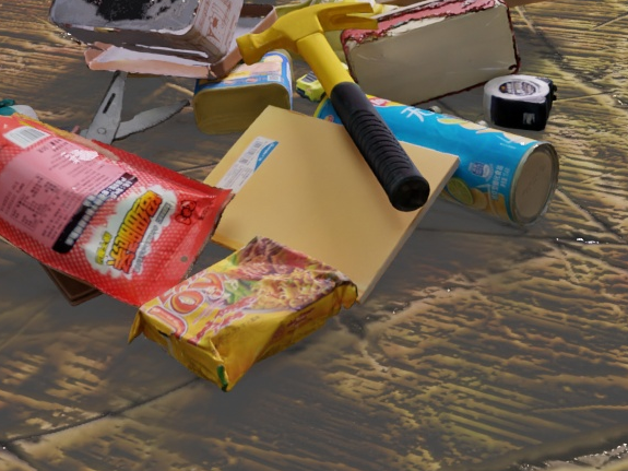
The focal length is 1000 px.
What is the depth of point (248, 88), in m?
0.990
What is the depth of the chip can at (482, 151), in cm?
84.4
